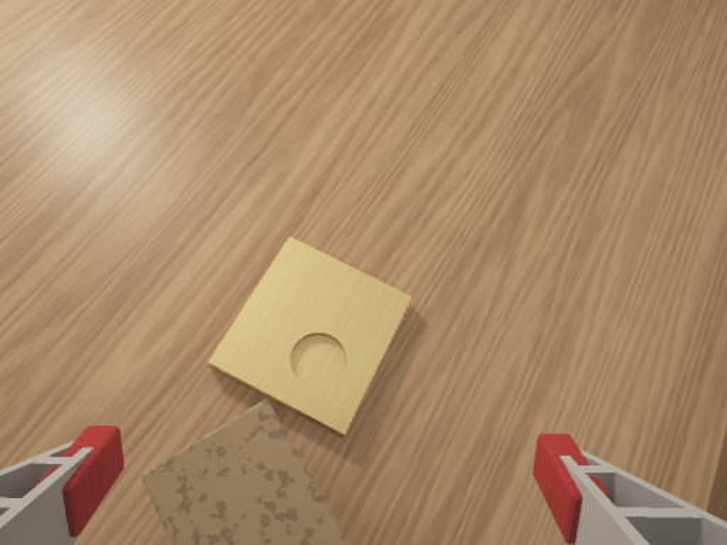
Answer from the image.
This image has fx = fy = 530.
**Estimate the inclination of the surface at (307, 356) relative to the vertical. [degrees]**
90

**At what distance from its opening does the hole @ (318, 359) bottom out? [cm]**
0.4

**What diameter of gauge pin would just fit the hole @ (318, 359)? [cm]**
2.4

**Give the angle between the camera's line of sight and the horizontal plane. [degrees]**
65

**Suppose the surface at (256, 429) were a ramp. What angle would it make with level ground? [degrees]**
0

